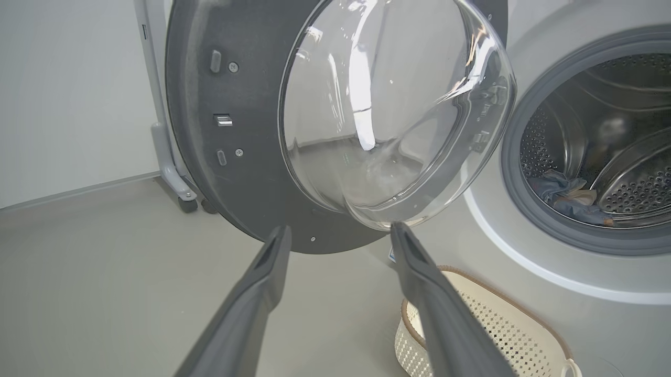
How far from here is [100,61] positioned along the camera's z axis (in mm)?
659

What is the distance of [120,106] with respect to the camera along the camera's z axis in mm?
715

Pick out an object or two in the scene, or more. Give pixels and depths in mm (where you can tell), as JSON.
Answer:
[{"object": "basket", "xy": [515, 332], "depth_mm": 515}, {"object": "clothes", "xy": [565, 191]}, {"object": "grey wheeled stand", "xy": [168, 157]}]

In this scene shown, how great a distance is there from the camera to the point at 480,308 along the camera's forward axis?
54.4 centimetres

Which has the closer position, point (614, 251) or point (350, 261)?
point (614, 251)

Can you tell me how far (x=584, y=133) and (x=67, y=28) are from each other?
1.305 metres

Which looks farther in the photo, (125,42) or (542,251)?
(125,42)

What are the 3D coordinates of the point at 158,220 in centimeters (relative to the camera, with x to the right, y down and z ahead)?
(-42.4, 4.9, 60.4)

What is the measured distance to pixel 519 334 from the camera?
51.0 cm

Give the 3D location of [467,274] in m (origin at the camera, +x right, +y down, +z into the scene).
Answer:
(0.293, 0.165, 0.571)

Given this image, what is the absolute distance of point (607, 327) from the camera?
0.435 metres

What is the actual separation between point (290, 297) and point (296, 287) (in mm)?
26

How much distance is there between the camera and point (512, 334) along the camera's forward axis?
51.7 cm

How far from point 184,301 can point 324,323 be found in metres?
0.278

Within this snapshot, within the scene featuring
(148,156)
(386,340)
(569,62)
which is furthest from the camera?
(148,156)

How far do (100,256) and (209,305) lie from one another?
247mm

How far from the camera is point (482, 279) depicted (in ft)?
1.825

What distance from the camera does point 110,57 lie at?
66.6cm
